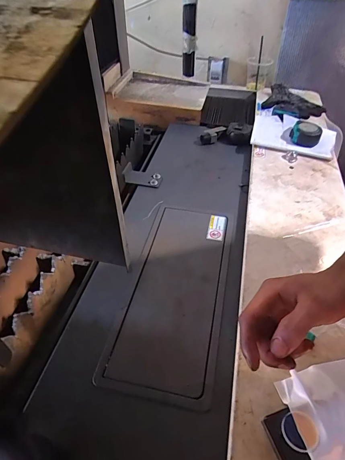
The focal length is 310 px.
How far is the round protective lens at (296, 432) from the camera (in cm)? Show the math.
Opposite edges: (300, 413), (300, 453)
Physical size: about 4.3 cm
Size in pixels = 453 - 413 = 40 px
Depth = focal length * physical size / size in pixels = 310 * 4.3 / 40 = 33.3 cm
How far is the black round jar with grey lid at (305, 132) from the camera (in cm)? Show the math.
Opposite edges: (291, 129), (320, 139)
Physical size: about 8.0 cm
Size in pixels = sqrt((320 - 291)^2 + (139 - 129)^2) = 31 px
Depth = focal length * physical size / size in pixels = 310 * 8.0 / 31 = 80.0 cm
